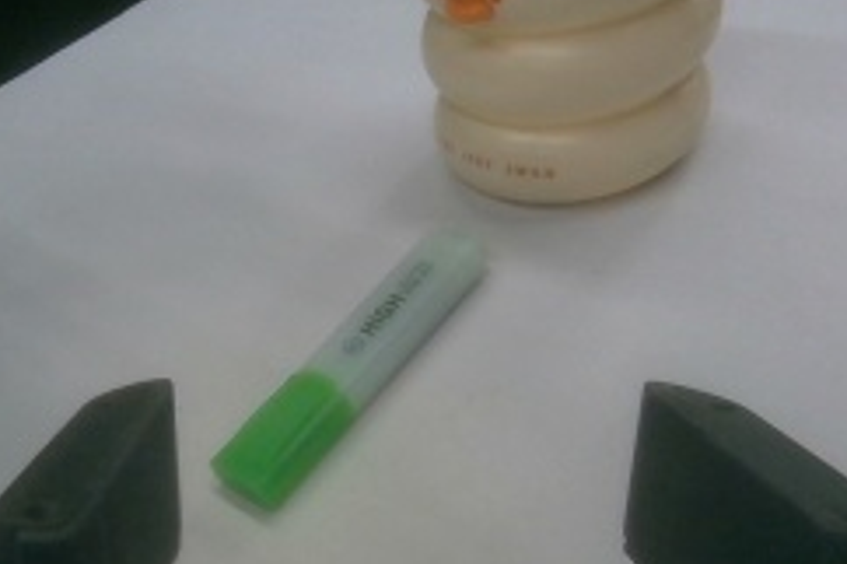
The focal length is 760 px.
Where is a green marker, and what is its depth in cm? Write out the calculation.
Pixel: (348, 366)
Edges: (326, 341), (381, 390)
Size in the image = sqrt((381 - 326)^2 + (390 - 341)^2) = 74 px
Actual size: about 2.3 cm
Distance from the camera = focal length * actual size / size in the image = 760 * 2.3 / 74 = 23.6 cm
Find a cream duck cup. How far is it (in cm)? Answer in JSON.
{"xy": [568, 78], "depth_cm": 24.1}
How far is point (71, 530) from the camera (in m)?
0.067
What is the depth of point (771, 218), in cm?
25.3
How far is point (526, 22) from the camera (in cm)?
23.2
